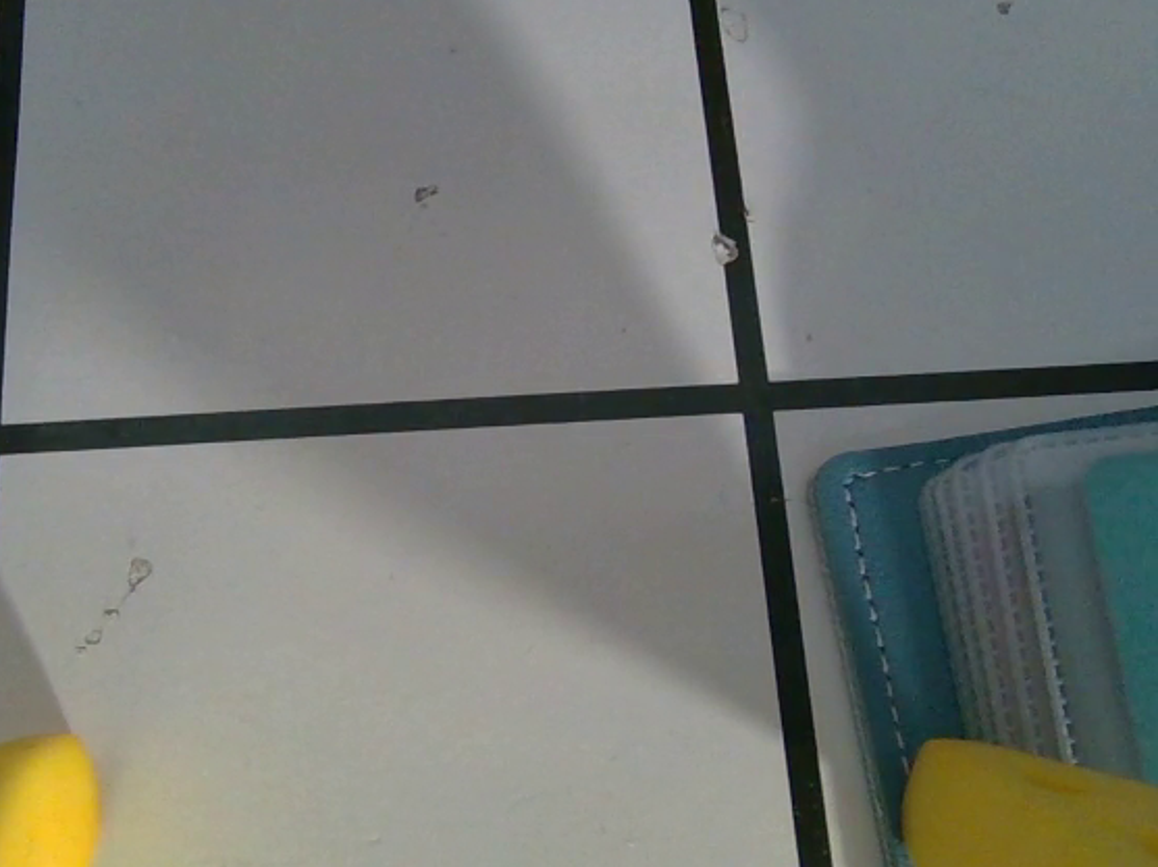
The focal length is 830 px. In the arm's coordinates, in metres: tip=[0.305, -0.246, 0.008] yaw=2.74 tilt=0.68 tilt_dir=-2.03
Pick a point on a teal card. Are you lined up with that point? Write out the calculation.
Teal card: at (1127, 581)
Going straight down, the gripper lands at: (499, 775)
Error right in the picture ≈ 0.069 m
Error up in the picture ≈ 0.023 m
Picture right, in the arm's axes = (cos(yaw), sin(yaw)) = (cos(2.74), sin(2.74)) = (-0.920, 0.391)
Picture up, in the arm's axes = (-sin(yaw), cos(yaw)) = (-0.391, -0.920)
Move = error right * picture right + error up * picture up = 0.069 * (-0.920, 0.391) + 0.023 * (-0.391, -0.920) = (-0.072, 0.006) m
Goal = tip + move = (0.305, -0.246) + (-0.072, 0.006) = (0.233, -0.240) m
Distance to move = sqrt((-0.072)^2 + 0.006^2) = 0.072 m
Lined up (within 0.02 m)? 0.072 >= 0.02, so no
